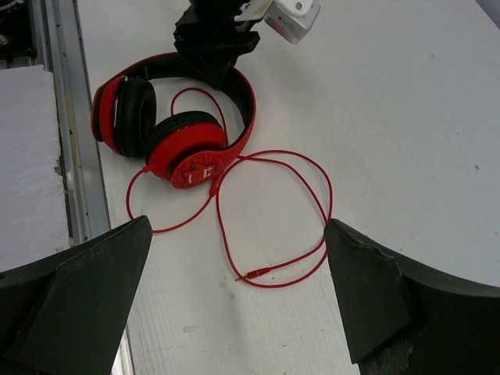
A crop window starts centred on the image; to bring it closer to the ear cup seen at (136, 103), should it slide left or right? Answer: left
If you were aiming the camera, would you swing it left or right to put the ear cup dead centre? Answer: left
